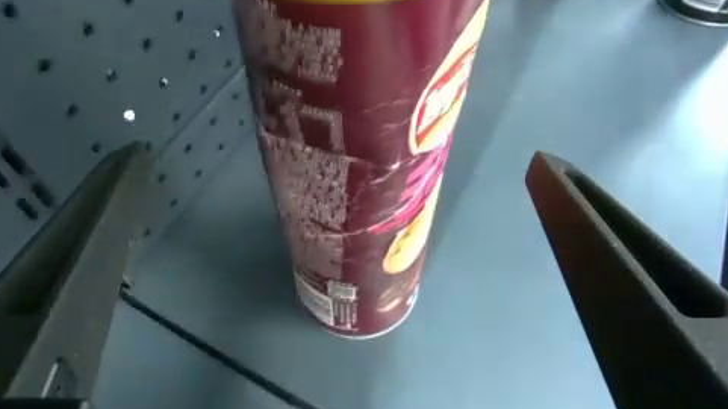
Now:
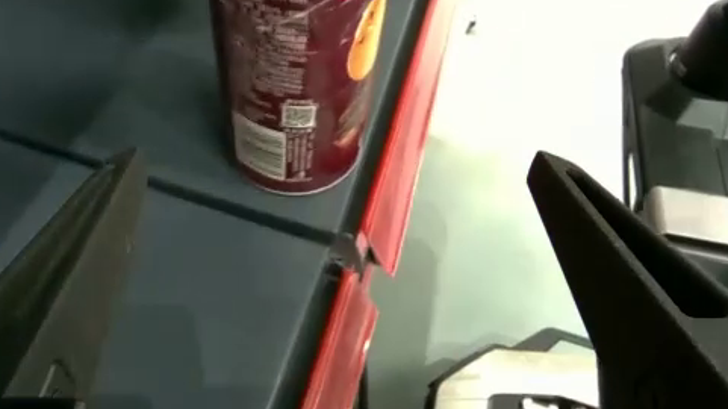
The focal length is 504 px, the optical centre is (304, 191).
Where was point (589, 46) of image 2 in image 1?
out of view
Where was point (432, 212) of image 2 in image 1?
hidden
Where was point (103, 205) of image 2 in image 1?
on the gripper
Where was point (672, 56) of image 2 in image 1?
out of view
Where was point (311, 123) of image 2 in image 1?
moved
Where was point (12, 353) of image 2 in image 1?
on the gripper
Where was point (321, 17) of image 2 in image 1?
moved
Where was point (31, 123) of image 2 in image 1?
[304, 389]
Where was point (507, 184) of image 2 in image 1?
hidden
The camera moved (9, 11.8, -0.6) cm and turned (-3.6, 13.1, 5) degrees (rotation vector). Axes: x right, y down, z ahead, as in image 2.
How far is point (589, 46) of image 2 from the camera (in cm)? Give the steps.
In image 1: out of view, so can't triangulate
Depth ≈ 161.5 cm
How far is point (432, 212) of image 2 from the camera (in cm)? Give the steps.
In image 1: hidden, so can't triangulate
Depth ≈ 129.9 cm
